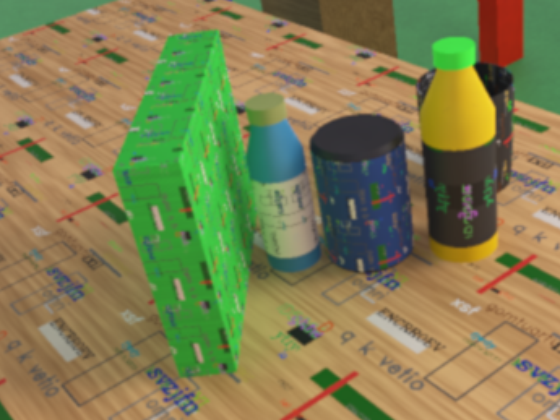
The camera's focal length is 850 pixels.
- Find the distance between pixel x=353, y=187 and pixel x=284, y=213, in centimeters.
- 6.5 cm.
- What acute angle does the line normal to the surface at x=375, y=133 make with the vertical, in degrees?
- 0°.
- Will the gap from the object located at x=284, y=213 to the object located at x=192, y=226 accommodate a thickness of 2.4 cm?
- Nope.
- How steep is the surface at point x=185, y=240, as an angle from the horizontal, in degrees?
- 90°.
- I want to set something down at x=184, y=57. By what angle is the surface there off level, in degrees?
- 0°.
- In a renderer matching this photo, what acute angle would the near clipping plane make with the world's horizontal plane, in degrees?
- 59°.
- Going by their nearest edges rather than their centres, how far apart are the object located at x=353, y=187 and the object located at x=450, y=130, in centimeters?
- 1.2 cm.
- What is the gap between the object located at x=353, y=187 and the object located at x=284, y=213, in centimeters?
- 0.5 cm.
